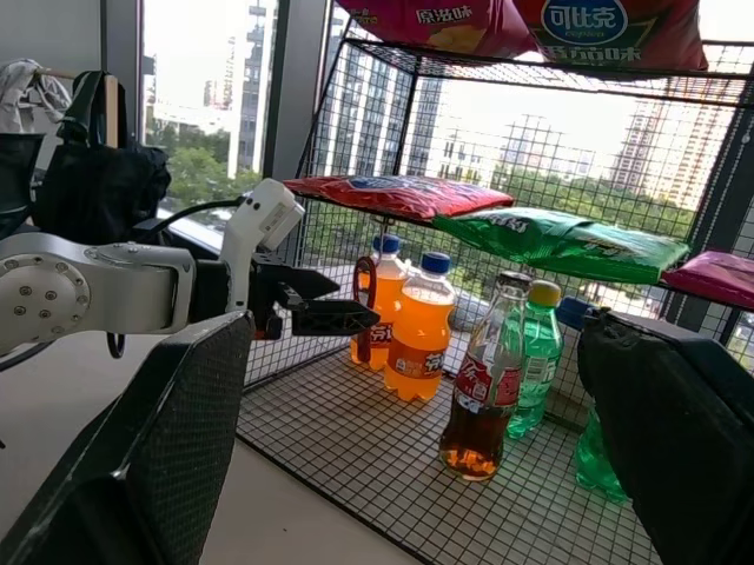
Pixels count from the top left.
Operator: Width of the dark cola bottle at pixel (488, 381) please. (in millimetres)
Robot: 49 mm
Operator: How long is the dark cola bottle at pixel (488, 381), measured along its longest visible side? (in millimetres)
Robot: 164 mm end to end.
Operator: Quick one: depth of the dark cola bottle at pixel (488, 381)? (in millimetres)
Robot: Approximately 368 mm.
